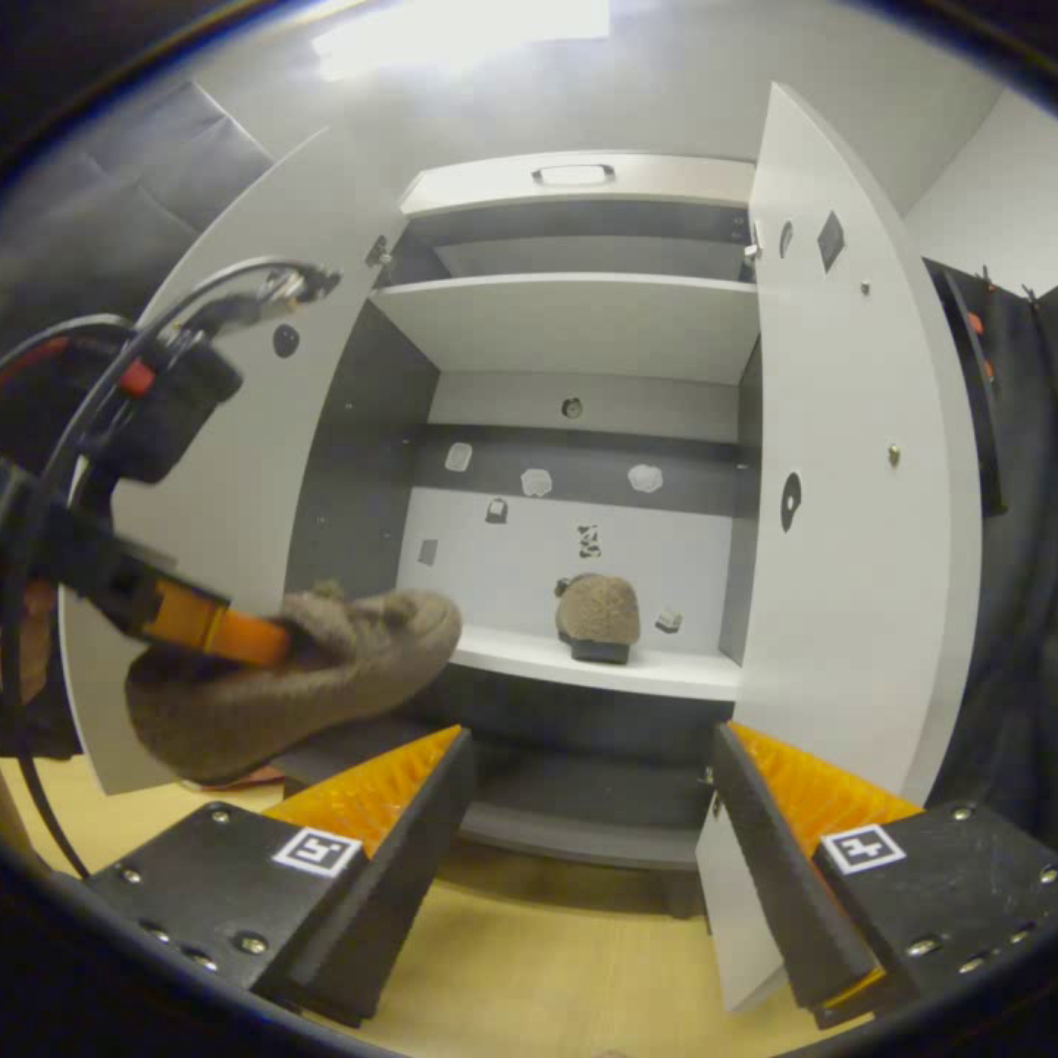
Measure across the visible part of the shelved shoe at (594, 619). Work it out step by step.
Real size: about 8.0 cm
Endpoints: (556, 619), (639, 619)
Size in the image = 639 - 556 = 83 px
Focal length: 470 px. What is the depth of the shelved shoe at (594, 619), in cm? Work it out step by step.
Depth = focal length * real size / size in the image = 470 * 8.0 / 83 = 45.3 cm
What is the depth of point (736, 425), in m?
0.667
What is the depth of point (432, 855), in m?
0.089
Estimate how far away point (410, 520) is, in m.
0.706
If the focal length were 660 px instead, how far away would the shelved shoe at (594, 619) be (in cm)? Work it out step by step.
Depth = focal length * real size / size in the image = 660 * 8.0 / 83 = 63.6 cm
